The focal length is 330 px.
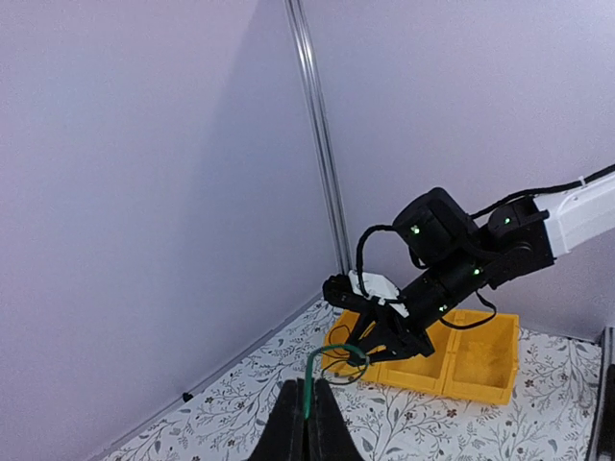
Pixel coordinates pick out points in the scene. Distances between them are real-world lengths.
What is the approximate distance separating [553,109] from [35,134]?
870mm

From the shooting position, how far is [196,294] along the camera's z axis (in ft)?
2.09

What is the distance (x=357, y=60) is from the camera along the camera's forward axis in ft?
2.22

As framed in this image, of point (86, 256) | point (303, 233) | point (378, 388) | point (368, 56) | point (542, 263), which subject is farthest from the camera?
point (303, 233)

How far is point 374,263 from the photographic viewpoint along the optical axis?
903 millimetres

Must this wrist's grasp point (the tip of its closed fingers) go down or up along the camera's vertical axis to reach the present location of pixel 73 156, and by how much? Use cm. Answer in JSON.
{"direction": "up", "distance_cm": 16.6}

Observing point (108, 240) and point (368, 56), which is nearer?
point (108, 240)

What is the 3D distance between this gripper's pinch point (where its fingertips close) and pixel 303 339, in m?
0.67

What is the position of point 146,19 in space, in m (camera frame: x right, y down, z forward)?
(-0.290, -0.380, 0.473)

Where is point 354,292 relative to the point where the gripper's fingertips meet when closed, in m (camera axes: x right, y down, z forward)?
(0.051, 0.016, 0.237)

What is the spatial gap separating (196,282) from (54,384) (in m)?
0.36

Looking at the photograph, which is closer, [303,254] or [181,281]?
[181,281]

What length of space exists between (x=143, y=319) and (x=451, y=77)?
75.7cm

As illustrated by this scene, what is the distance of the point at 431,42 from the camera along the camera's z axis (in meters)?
0.55

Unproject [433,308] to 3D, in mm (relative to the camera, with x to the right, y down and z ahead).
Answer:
(144, 92, 338)

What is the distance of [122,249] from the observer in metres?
0.52

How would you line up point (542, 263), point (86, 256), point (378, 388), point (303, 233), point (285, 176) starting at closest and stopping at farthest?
point (542, 263)
point (86, 256)
point (378, 388)
point (285, 176)
point (303, 233)

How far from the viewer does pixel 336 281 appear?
337 mm

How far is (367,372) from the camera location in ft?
1.82

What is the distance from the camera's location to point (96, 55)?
1.402 ft

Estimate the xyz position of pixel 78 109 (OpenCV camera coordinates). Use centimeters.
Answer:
(-37.0, -19.0, 42.6)

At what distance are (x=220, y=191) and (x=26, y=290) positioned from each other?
42.0cm

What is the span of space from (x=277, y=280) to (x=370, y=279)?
0.46m

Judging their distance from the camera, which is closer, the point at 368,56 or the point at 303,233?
the point at 368,56

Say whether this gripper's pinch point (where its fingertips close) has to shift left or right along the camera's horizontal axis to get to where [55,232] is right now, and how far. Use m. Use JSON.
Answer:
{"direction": "left", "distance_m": 0.405}

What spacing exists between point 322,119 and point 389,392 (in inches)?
25.46

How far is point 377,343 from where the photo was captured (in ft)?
1.18
